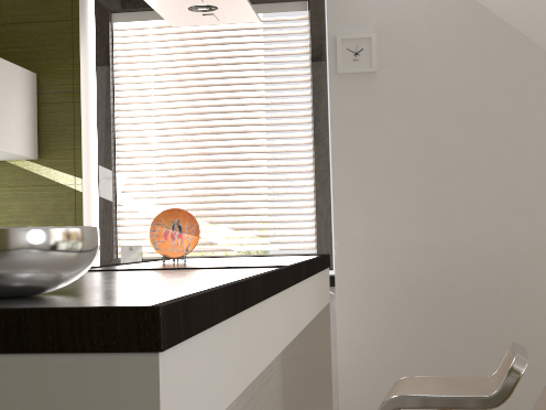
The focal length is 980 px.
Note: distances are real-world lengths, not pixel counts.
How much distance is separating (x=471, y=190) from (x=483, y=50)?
2.12ft

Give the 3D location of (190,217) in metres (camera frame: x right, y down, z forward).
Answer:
(-0.29, 0.04, 3.46)

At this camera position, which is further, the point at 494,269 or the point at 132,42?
the point at 132,42

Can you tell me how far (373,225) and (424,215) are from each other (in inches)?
9.3

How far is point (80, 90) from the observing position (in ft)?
15.9

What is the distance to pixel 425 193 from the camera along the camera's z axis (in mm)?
4524

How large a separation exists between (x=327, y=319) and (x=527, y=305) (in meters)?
1.02

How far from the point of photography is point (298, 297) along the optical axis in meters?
2.78

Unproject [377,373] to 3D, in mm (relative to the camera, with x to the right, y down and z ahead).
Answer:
(478, 773, 4527)

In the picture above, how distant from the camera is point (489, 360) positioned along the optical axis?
4.47 metres

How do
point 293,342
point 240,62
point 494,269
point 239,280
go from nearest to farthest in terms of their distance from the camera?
point 239,280 → point 293,342 → point 494,269 → point 240,62

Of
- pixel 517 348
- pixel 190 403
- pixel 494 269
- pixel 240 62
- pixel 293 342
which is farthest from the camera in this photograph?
pixel 240 62

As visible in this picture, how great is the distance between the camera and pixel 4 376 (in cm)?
116

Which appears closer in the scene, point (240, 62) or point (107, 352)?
point (107, 352)

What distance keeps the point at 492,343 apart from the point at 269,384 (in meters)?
1.31

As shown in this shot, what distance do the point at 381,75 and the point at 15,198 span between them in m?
1.92

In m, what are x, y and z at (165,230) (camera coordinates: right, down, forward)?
(-0.38, 0.09, 3.46)

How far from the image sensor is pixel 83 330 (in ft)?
3.76

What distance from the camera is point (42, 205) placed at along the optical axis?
4864 mm

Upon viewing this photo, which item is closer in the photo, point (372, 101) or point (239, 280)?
point (239, 280)

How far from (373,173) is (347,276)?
49 cm

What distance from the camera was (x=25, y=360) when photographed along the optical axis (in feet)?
3.80

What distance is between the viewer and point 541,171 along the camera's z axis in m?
4.46
